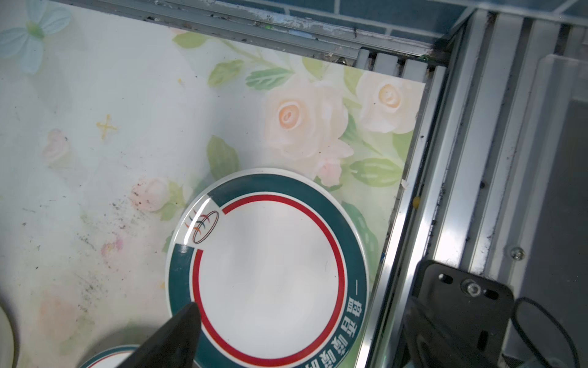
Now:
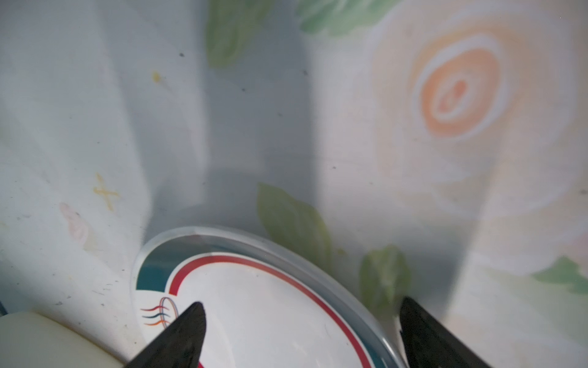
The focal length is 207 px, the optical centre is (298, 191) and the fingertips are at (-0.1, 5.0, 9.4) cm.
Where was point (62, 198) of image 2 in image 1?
[58, 126]
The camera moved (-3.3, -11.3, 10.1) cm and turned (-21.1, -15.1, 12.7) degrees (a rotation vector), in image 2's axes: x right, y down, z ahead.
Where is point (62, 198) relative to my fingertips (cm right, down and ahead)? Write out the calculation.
Match in image 1: (58, 126)
Lens distortion: small, but non-square pixels can throw off triangulation
Depth ≈ 16.6 cm
Right of the camera = (x - centre x) · depth / focal length = (62 - 298) · 16.6 / 207 = -18.9 cm
Down from the camera = (y - centre y) · depth / focal length = (198 - 191) · 16.6 / 207 = 0.6 cm
From the fingertips = (right, down, depth) - fingertips = (-18.9, 0.6, 16.6) - (-0.1, 5.0, 9.4) = (-18.8, -4.4, 7.2) cm
Between the fingers? no
